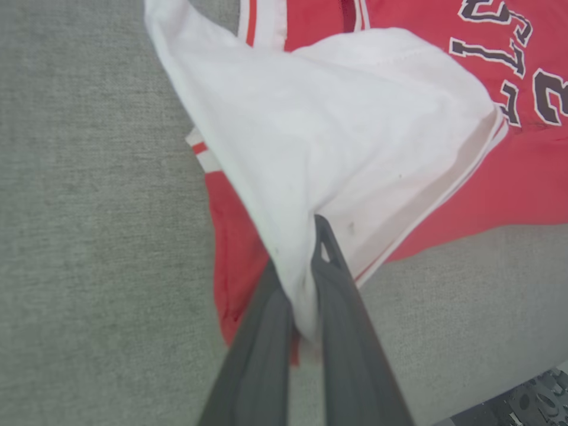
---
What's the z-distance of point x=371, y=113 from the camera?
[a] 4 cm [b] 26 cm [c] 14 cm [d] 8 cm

c

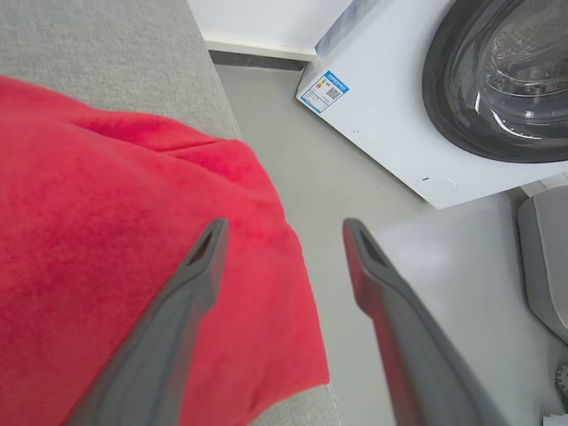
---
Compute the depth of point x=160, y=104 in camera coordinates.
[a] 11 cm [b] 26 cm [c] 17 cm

c

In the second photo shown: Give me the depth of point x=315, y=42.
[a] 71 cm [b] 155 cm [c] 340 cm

a

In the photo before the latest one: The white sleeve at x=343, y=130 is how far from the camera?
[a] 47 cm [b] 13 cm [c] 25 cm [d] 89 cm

b

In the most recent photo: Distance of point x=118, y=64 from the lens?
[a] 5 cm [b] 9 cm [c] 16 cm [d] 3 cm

c

